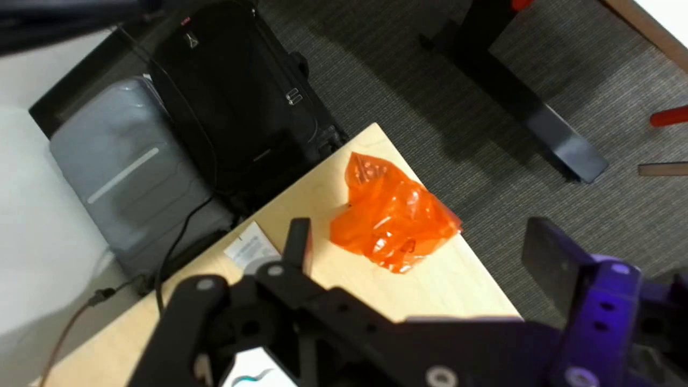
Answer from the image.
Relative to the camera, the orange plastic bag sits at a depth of 41.6 cm.
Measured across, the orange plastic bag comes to 11.8 cm.
